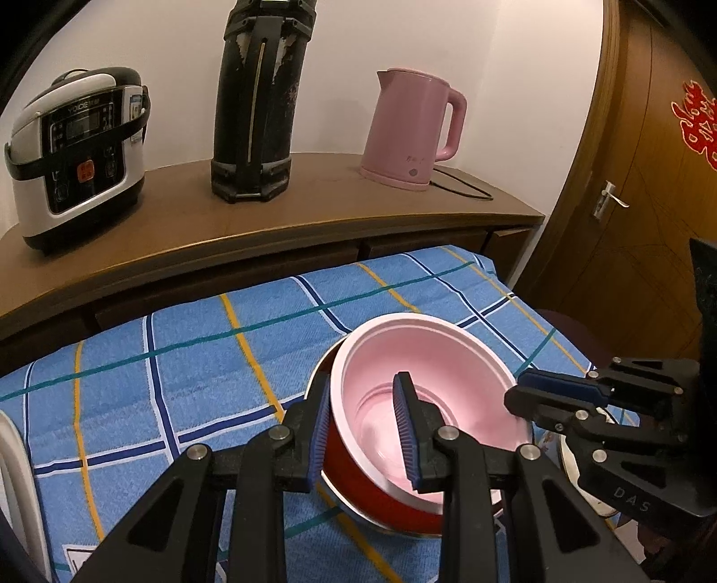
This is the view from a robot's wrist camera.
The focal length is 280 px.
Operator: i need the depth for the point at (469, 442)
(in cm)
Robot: 7.2
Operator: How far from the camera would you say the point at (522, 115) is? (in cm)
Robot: 61.1
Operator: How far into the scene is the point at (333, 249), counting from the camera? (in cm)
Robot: 32.5
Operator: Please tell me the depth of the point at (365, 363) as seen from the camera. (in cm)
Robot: 15.1
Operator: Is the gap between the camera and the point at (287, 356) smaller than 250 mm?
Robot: yes
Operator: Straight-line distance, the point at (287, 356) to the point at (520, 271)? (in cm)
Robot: 86.4
